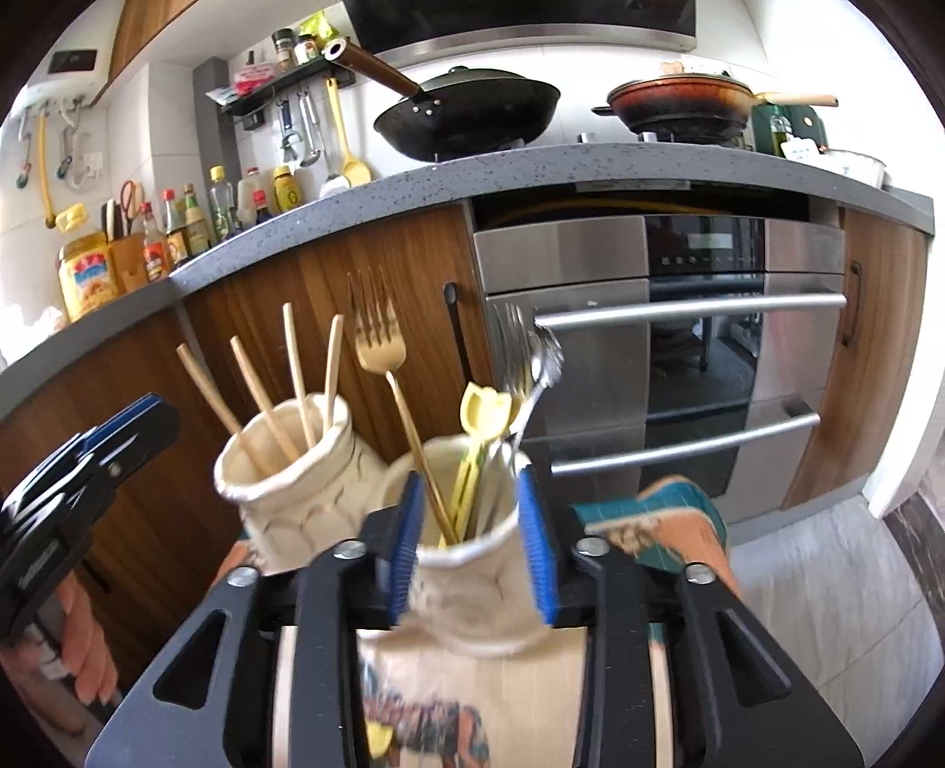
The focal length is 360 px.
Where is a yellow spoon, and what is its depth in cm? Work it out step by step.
Location: (484, 409)
Edges: (450, 518), (493, 389)
Size in the image = √((493 − 450)² + (518 − 389)²) = 136 px
Actual size ≈ 7.1 cm
Distance = focal length × actual size ÷ size in the image = 360 × 7.1 ÷ 136 = 18.8 cm
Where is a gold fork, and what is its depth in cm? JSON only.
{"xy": [378, 339], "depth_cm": 19.9}
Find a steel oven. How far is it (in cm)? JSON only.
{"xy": [697, 329], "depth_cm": 40.8}
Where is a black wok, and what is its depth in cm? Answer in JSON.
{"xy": [464, 113], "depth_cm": 45.0}
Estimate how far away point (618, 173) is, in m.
0.306
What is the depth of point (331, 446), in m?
0.150
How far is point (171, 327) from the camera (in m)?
0.420
